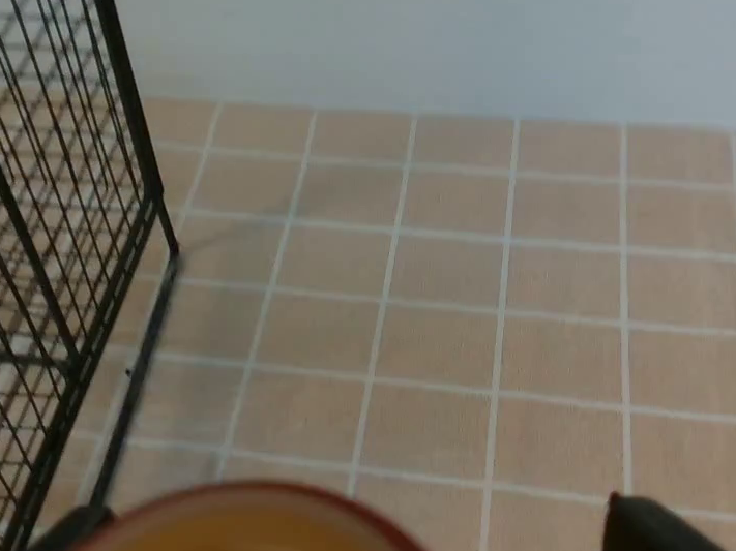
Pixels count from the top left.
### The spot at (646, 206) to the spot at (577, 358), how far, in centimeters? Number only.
9.5

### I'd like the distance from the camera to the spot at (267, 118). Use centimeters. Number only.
48.4

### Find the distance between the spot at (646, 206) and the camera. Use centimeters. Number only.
44.0

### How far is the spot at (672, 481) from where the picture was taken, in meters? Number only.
0.349

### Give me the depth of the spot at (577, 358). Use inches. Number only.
15.2

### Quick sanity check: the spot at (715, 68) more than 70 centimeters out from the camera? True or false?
false

